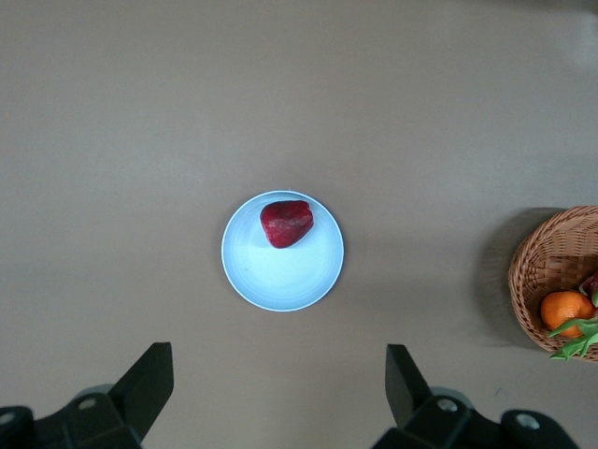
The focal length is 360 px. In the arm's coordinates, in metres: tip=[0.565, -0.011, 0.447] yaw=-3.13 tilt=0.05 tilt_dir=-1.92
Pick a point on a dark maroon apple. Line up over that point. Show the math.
Dark maroon apple: pixel (287, 220)
Spot straight below the gripper: (292, 254)
Offset right in the image ≈ -0.005 m
Offset up in the image ≈ 0.059 m
Image right, in the arm's axes = (cos(yaw), sin(yaw)) = (cos(-3.13), sin(-3.13)) = (-1.000, -0.012)
Image up, in the arm's axes = (-sin(yaw), cos(yaw)) = (0.012, -1.000)
Move = offset right × image right + offset up × image up = -0.005 × (-1.000, -0.012) + 0.059 × (0.012, -1.000) = (0.006, -0.059) m
Goal = tip + move = (0.565, -0.011) + (0.006, -0.059) = (0.571, -0.070) m
Length of the move = √(0.006² + (-0.059)²) = 0.059 m
Lined up to begin with (within 0.02 m)? 0.059 ≥ 0.02, so no
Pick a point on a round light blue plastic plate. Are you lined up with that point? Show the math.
Round light blue plastic plate: pixel (285, 280)
Spot straight below the gripper: (292, 254)
Offset right in the image ≈ -0.012 m
Offset up in the image ≈ -0.043 m
Image right, in the arm's axes = (cos(yaw), sin(yaw)) = (cos(-3.13), sin(-3.13)) = (-1.000, -0.012)
Image up, in the arm's axes = (-sin(yaw), cos(yaw)) = (0.012, -1.000)
Move = offset right × image right + offset up × image up = -0.012 × (-1.000, -0.012) + (-0.043) × (0.012, -1.000) = (0.011, 0.043) m
Goal = tip + move = (0.565, -0.011) + (0.011, 0.043) = (0.576, 0.032) m
Length of the move = √(0.011² + 0.043²) = 0.044 m
Lined up (within 0.02 m)? 0.044 ≥ 0.02, so no
